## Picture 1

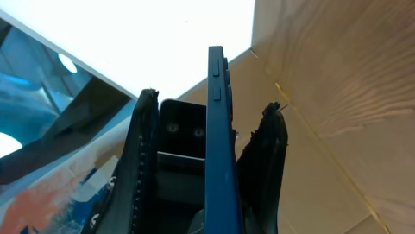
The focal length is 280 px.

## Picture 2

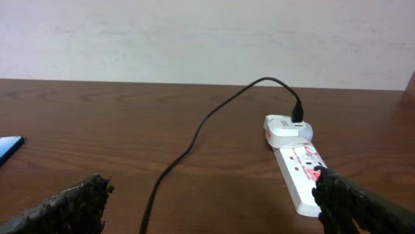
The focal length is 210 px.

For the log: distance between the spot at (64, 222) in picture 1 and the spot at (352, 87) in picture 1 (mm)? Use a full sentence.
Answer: The distance separating the spot at (64, 222) in picture 1 and the spot at (352, 87) in picture 1 is roughly 874 mm.
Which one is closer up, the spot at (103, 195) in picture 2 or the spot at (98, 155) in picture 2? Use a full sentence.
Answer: Between the spot at (103, 195) in picture 2 and the spot at (98, 155) in picture 2, the one closer to the camera is the spot at (103, 195) in picture 2.
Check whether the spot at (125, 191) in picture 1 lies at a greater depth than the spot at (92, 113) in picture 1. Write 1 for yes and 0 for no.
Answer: 0
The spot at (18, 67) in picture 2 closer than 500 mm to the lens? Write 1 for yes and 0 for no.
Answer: 0
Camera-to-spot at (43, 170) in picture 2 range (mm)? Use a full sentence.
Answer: The camera's distance to the spot at (43, 170) in picture 2 comes out to 326 mm.
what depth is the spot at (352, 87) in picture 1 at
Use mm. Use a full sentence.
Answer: Along the camera's viewing axis, the spot at (352, 87) in picture 1 is 480 mm out.
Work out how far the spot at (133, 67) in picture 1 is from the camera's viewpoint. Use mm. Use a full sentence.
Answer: Along the camera's viewing axis, the spot at (133, 67) in picture 1 is 598 mm out.
